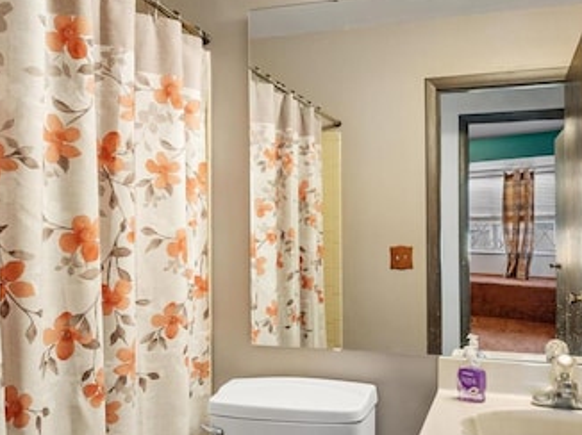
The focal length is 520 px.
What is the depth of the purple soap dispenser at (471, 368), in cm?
143.4
